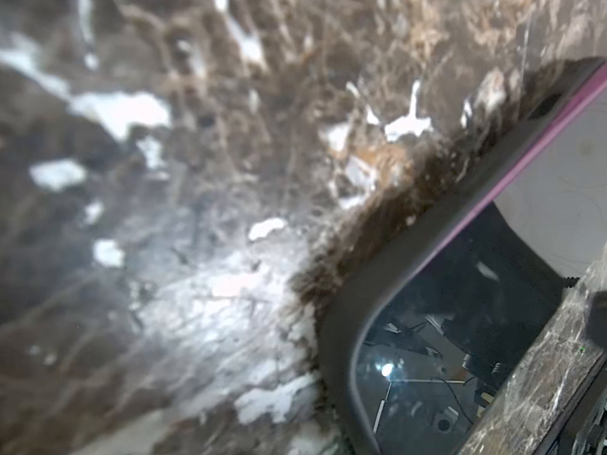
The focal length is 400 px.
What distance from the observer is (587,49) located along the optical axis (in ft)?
0.467

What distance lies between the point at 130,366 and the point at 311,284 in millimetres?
34

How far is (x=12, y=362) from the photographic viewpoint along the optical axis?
5.3 centimetres

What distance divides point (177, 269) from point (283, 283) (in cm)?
2.0

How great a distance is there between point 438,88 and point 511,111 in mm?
38

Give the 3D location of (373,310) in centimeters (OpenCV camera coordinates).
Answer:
(1.4, 1.6, 7.8)

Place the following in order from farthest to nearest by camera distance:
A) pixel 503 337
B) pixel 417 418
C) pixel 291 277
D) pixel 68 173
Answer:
pixel 503 337
pixel 417 418
pixel 291 277
pixel 68 173

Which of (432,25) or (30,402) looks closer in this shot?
(30,402)

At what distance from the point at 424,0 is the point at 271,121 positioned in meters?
0.044

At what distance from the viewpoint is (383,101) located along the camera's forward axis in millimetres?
83

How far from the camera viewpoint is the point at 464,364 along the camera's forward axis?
109mm

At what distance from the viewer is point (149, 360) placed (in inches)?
2.47

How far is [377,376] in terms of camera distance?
87 mm

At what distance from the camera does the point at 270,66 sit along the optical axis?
6.7 cm

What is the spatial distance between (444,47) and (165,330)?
8.0cm

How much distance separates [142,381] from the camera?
6.3cm

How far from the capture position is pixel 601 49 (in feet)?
0.498

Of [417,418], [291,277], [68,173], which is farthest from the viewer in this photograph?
[417,418]

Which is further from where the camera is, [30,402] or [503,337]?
[503,337]

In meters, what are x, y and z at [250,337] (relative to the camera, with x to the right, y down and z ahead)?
(-0.009, 0.019, 0.073)

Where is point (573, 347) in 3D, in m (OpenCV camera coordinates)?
(0.164, 0.068, 0.218)

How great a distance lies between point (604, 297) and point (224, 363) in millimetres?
145
